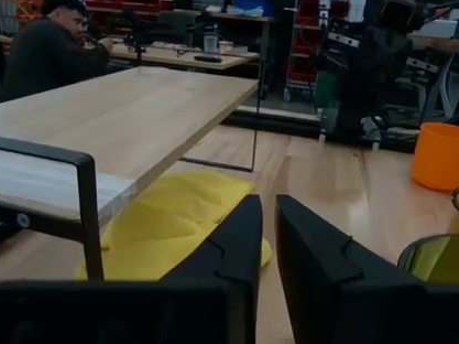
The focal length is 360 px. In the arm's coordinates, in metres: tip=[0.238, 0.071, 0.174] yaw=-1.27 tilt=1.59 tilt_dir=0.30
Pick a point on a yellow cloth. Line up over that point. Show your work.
Yellow cloth: at (166, 225)
Going straight down, the gripper lands at: (261, 333)
Gap right in the image ≈ -0.073 m
Gap up in the image ≈ 0.202 m
Image right, in the arm's axes = (cos(yaw), sin(yaw)) = (cos(-1.27), sin(-1.27)) = (0.296, -0.955)
Image up, in the arm's axes = (-sin(yaw), cos(yaw)) = (0.955, 0.296)
Move = gap right * image right + gap up * image up = -0.073 * (0.296, -0.955) + 0.202 * (0.955, 0.296) = (0.171, 0.130) m
New position = tip + move = (0.238, 0.071) + (0.171, 0.130) = (0.409, 0.201) m
Length of the move = sqrt(0.171^2 + 0.130^2) = 0.215 m
Already lined up (within 0.02 m)? 0.215 >= 0.02, so no
